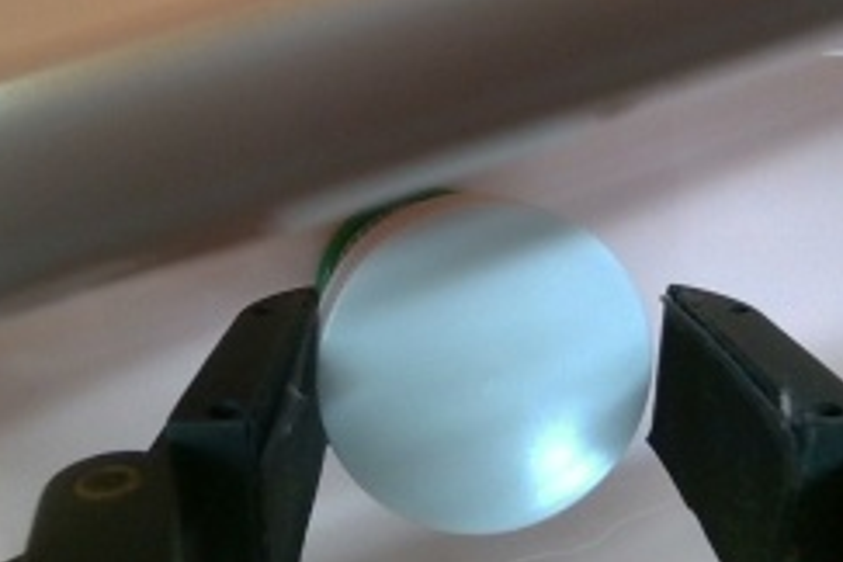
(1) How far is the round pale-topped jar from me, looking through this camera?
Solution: 8.3 cm.
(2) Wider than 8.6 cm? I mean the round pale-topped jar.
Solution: No.
